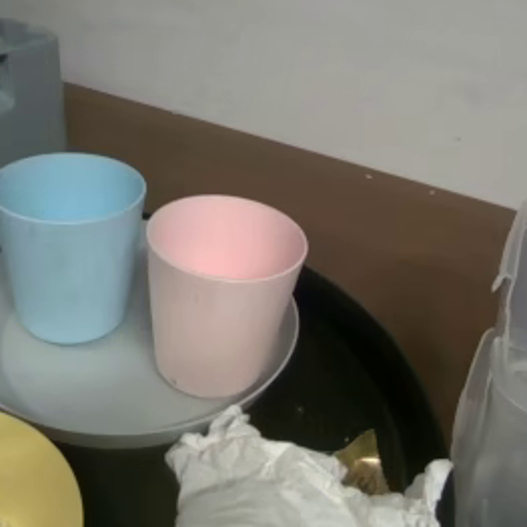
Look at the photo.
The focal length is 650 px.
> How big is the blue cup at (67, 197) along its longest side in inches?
It measures roughly 4.0 inches.
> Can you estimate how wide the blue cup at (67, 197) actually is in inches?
Best guess: 2.5 inches.
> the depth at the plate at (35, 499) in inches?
About 9.3 inches.
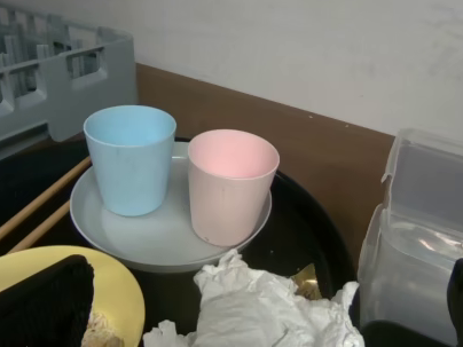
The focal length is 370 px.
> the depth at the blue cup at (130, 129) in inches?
About 13.9 inches.
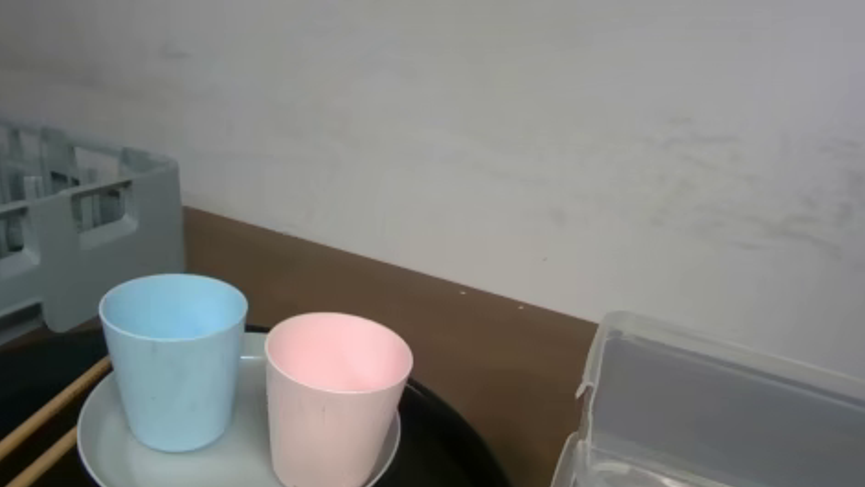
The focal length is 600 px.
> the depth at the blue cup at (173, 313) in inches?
About 13.9 inches.
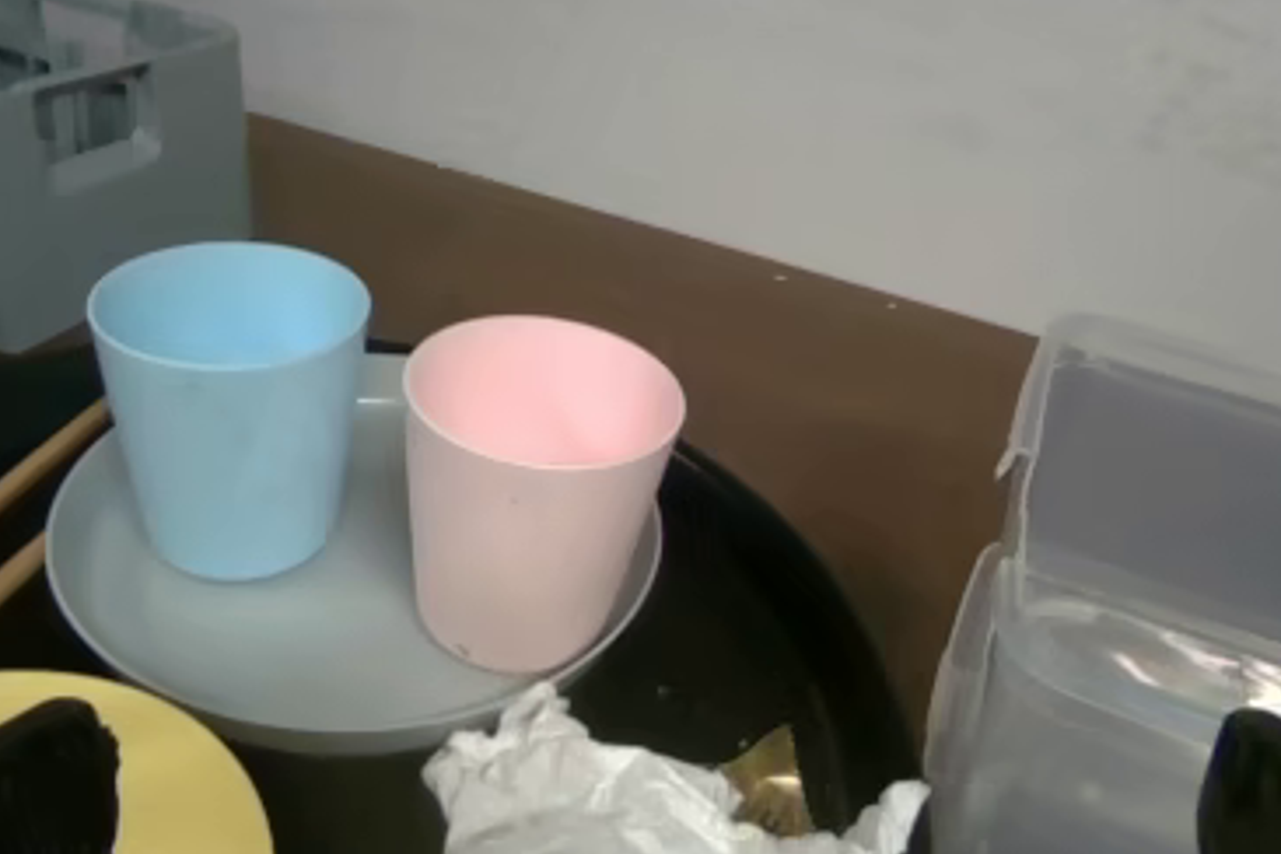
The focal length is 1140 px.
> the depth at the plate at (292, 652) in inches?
About 13.0 inches.
